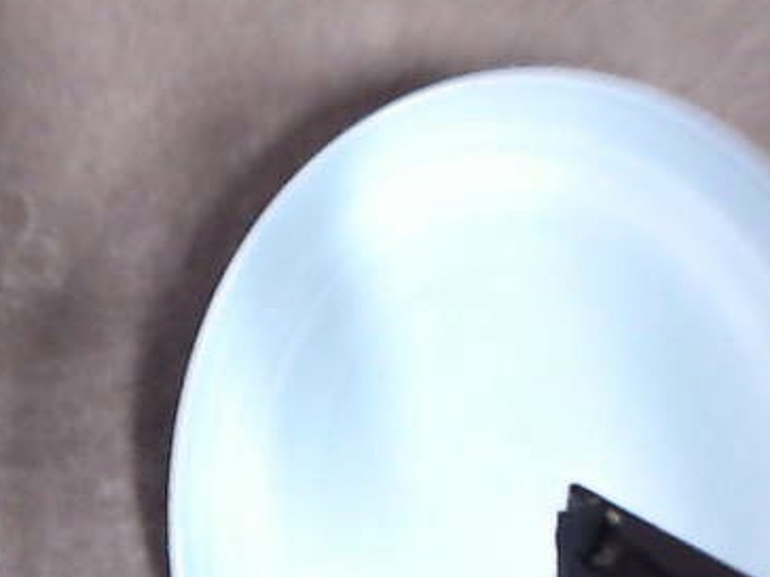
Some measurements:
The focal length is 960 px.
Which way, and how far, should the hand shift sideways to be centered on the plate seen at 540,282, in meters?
0.067 to the right
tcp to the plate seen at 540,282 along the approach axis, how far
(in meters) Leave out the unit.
0.119
